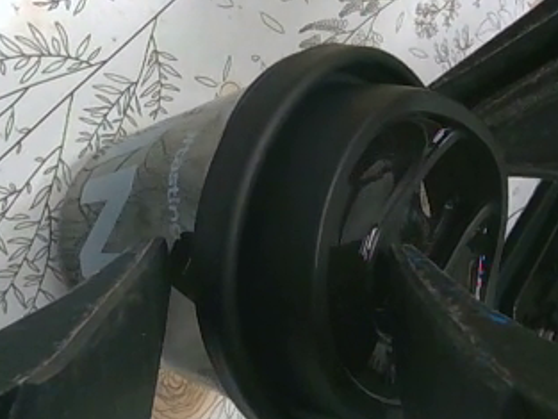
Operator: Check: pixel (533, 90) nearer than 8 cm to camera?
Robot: No
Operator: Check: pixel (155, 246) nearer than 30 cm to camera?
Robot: Yes
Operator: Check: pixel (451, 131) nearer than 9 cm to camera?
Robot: No
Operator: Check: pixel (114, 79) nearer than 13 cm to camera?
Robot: No
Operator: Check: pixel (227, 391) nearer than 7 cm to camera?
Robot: No
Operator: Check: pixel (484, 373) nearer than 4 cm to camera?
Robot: No
